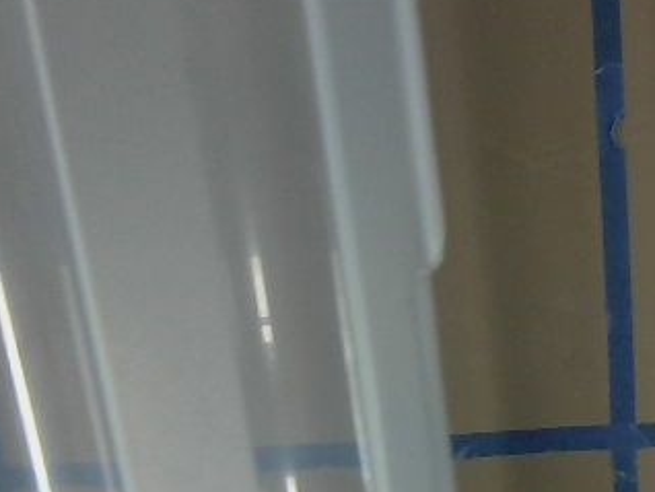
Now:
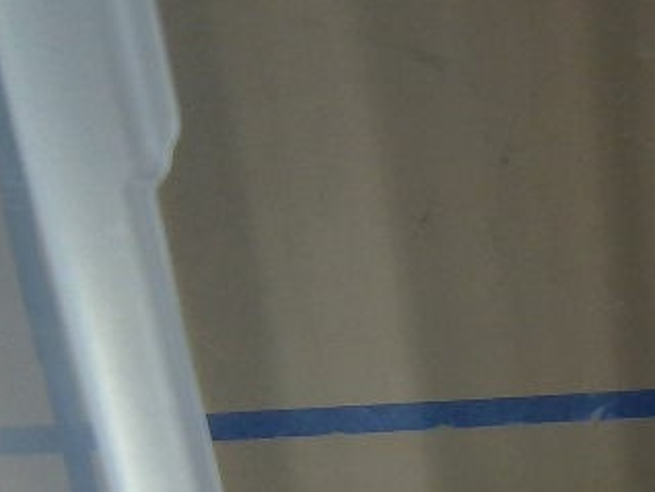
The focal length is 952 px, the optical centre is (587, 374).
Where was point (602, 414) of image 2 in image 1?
[467, 453]
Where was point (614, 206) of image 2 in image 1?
[471, 271]
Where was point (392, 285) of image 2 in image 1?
[276, 339]
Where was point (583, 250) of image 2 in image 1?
[445, 308]
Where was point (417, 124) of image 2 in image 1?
[295, 201]
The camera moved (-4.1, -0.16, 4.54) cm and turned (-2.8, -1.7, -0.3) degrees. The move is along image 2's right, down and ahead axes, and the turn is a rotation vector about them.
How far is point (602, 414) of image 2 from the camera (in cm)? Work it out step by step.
In image 1: (467, 453)
Lens distortion: small
Without the rotation = (467, 453) rotated by (2.8, 1.7, 0.3) degrees = (496, 406)
Shift in x = 496 − 602 = -106 px
Pixels from centre = 496 − 587 = -91 px
Depth = (focal length × move right − pixels from centre × move ahead) ÷ shift = (952 × (-4.1) − (-91) × 4.54) ÷ (-106) = (-3903.2 − (-413.14)) ÷ (-106) = -3490.06 ÷ (-106) = 32.9 cm
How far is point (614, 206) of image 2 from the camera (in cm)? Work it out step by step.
In image 1: (471, 271)
Lens distortion: small
Without the rotation = (471, 271) rotated by (2.8, 1.7, 0.3) degrees = (500, 224)
Shift in x = 500 − 614 = -114 px
Pixels from centre = 500 − 587 = -87 px
Depth = (focal length × move right − pixels from centre × move ahead) ÷ shift = (952 × (-4.1) − (-87) × 4.54) ÷ (-114) = (-3903.2 − (-394.98)) ÷ (-114) = -3508.22 ÷ (-114) = 30.8 cm
